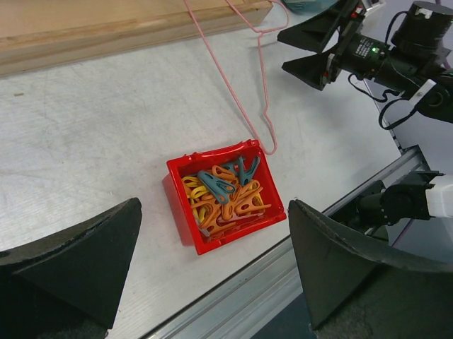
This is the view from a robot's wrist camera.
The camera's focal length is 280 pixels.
How far off is the teal clip near (217, 186) from the hand's fingertips (metres)? Number only. Answer: 0.225
